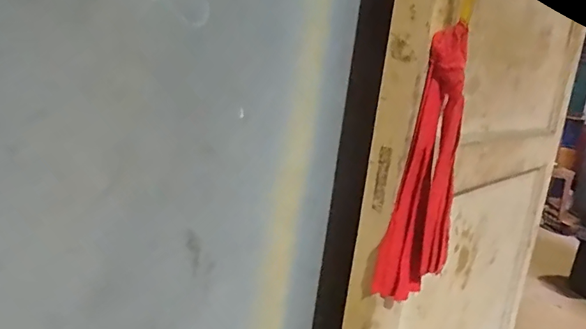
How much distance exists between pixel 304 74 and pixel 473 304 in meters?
0.639

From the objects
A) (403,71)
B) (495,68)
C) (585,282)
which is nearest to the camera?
(403,71)

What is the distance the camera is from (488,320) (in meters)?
1.020

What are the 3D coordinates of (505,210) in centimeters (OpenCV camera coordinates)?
(42.0, 9.0, 91.8)

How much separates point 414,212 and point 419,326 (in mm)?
258

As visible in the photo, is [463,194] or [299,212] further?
[463,194]

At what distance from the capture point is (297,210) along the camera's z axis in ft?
1.900

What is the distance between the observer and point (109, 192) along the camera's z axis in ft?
1.215

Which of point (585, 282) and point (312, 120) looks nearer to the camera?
point (312, 120)

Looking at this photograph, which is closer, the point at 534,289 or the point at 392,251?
the point at 392,251

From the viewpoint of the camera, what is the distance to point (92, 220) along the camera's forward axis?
37.1cm

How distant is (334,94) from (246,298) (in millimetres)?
269

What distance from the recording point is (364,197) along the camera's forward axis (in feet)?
1.840

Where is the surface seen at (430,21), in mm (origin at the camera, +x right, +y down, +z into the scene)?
(151, -157, 510)

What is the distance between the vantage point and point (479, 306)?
0.940 m

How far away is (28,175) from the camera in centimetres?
30.2

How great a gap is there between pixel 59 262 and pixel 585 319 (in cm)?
227.3

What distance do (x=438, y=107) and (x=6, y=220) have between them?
43.7 centimetres

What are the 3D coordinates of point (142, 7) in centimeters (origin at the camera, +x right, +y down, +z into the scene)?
(-10.1, -10.5, 31.2)

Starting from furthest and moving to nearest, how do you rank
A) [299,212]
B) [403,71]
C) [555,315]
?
1. [555,315]
2. [299,212]
3. [403,71]

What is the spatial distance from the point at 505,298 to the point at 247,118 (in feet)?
2.986

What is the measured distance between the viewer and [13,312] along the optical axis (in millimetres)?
321

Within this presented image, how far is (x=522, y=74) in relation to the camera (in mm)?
838
